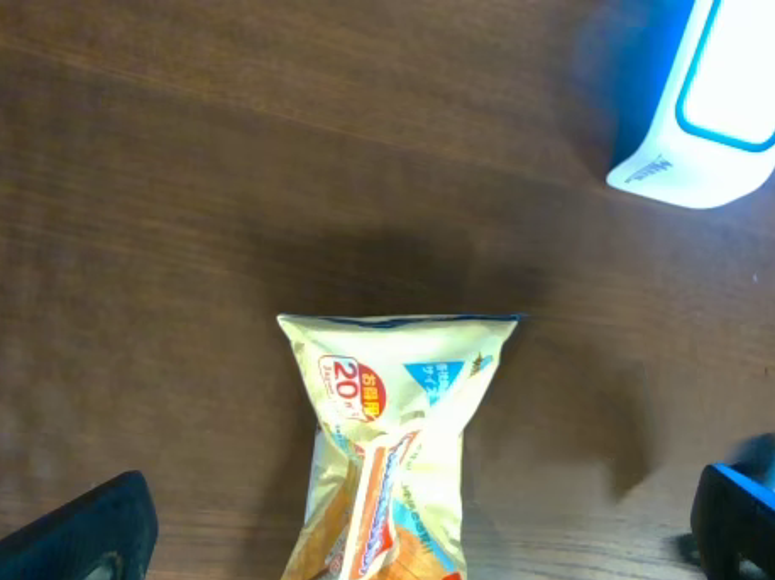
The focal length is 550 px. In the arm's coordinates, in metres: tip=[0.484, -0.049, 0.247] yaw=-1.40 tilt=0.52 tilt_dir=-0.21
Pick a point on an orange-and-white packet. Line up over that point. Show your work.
Orange-and-white packet: at (398, 371)
Spot straight below the gripper: (350, 382)
Offset right in the image ~ 0.022 m
Offset up in the image ~ 0.006 m
Image right, in the arm's axes = (cos(yaw), sin(yaw)) = (cos(-1.40), sin(-1.40)) = (0.170, -0.985)
Image up, in the arm's axes = (-sin(yaw), cos(yaw)) = (0.985, 0.170)
Move = offset right * image right + offset up * image up = 0.022 * (0.170, -0.985) + 0.006 * (0.985, 0.170) = (0.010, -0.021) m
Goal = tip + move = (0.484, -0.049) + (0.010, -0.021) = (0.494, -0.070) m
Distance to move = sqrt(0.010**2 + (-0.021)**2) = 0.023 m
Lined up before moving (within 0.02 m)? 0.023 >= 0.02, so no
